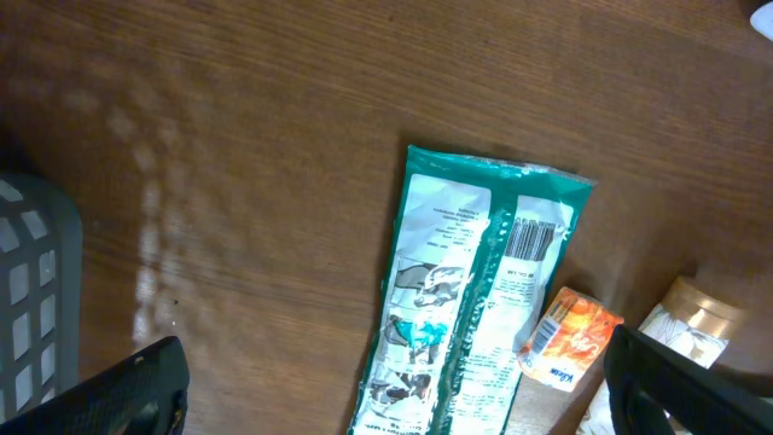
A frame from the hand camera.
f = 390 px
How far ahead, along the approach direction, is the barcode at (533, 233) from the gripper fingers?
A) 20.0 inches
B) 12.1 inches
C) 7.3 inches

C

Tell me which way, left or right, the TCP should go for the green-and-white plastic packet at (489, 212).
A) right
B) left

A

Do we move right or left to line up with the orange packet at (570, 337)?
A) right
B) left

A

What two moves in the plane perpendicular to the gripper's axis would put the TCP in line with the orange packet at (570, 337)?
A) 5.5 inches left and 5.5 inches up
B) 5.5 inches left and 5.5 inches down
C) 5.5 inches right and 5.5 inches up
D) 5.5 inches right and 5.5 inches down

D

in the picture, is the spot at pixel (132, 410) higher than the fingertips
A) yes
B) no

B

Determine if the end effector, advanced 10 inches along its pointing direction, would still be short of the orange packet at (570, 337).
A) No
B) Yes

A

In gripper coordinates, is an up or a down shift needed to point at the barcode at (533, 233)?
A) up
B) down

B

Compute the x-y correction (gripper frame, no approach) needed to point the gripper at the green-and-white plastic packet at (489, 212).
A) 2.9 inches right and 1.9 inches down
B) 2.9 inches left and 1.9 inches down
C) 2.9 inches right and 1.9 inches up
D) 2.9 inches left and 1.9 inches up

A

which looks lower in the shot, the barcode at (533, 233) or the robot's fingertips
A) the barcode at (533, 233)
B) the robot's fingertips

B

